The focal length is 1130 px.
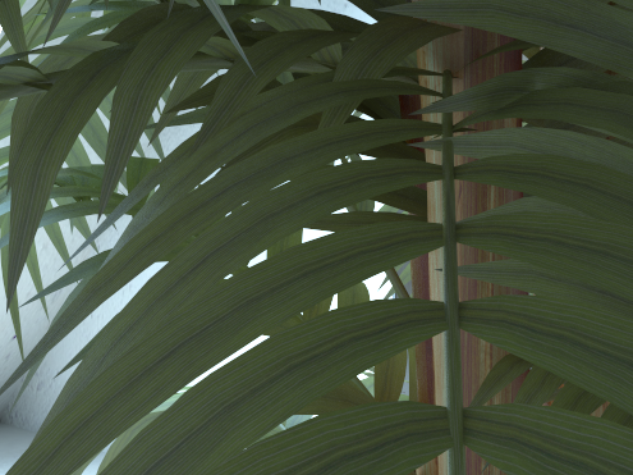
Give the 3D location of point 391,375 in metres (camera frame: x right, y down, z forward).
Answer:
(0.03, 0.05, 0.43)

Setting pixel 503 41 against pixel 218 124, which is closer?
pixel 218 124

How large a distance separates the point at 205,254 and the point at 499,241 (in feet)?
0.17

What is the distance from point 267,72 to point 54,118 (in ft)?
0.17

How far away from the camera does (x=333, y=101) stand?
0.84 feet

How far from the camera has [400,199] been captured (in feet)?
1.14

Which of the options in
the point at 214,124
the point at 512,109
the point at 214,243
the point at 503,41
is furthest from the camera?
the point at 503,41

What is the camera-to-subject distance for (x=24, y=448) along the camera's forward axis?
2.33 meters

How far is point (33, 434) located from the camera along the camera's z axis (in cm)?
242

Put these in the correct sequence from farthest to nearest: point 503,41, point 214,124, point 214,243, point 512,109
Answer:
point 503,41 → point 214,124 → point 512,109 → point 214,243

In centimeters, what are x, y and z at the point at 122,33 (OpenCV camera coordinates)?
(-6, -6, 32)

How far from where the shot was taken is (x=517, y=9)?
24 centimetres

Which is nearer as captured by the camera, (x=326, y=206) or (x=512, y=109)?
(x=326, y=206)

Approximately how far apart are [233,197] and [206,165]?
0.02m

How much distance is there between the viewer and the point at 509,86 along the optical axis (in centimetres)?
24

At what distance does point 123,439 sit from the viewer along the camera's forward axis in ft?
2.15

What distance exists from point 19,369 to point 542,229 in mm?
99

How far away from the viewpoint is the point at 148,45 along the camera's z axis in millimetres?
274

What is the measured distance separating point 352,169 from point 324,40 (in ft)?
0.23

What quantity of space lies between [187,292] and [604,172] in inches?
3.2

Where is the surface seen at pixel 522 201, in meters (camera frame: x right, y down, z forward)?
(0.05, -0.01, 0.26)

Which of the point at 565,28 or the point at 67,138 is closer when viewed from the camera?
the point at 565,28

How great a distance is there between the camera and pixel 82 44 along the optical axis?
0.97 feet
